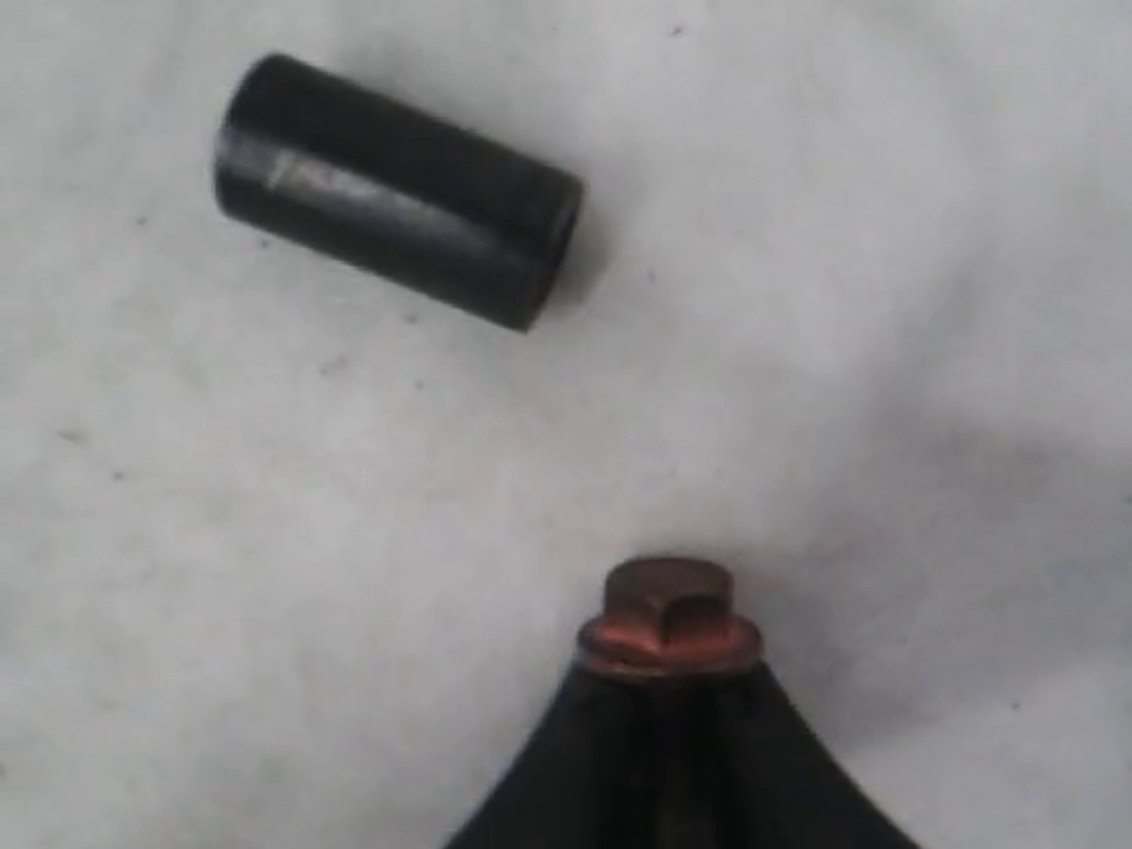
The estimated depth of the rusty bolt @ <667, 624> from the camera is 10 cm.
